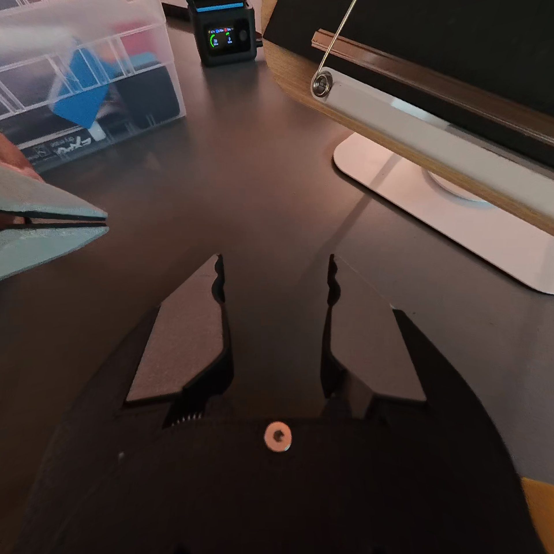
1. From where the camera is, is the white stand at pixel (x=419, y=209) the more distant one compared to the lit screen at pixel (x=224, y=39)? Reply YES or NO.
NO.
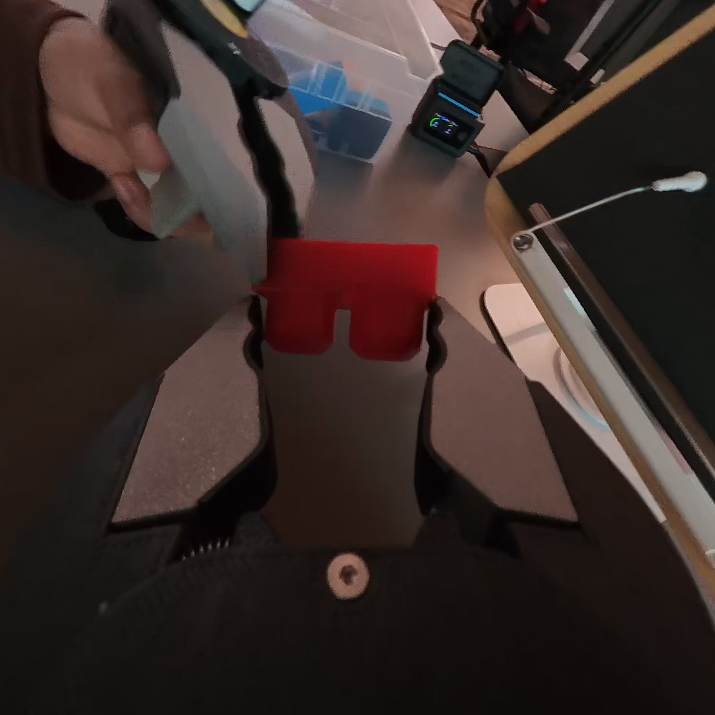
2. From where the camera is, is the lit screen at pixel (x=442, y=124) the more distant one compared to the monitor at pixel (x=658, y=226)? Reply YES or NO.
YES.
